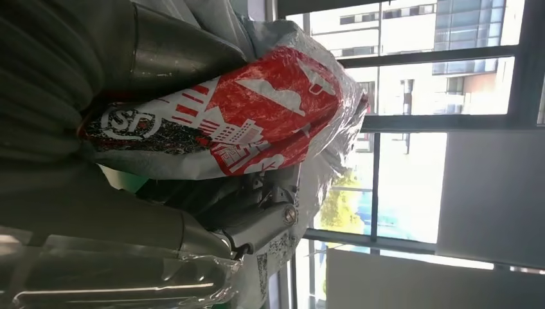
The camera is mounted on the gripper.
(1) how far is it pixel (532, 234) to pixel (378, 120)
Use metres. Just the number.
Solution: 1.24
(2) Depth reading at pixel (457, 235)? Use metres. Just the number.
Solution: 1.99
(3) camera to pixel (378, 120) distance pls
Use metres. Just the number.
Solution: 2.20
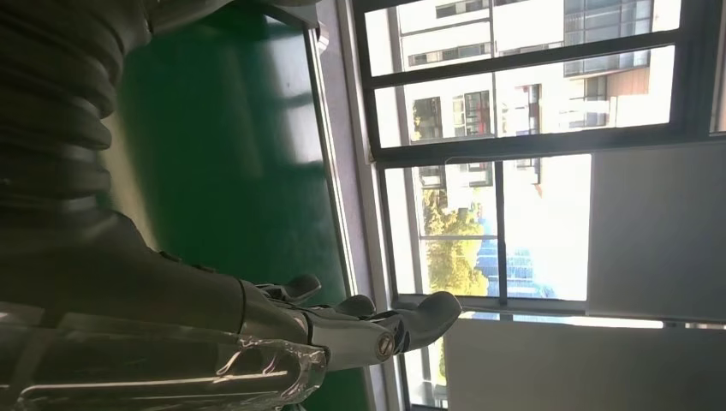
(4) how far is it pixel (515, 235) to pixel (381, 282)
Use metres. Just the number.
Solution: 0.95
(5) Depth reading at pixel (381, 282)? Use metres. Just the number.
Solution: 2.55
(6) camera to pixel (479, 188) distance pls
Use metres. Just the number.
Solution: 2.42
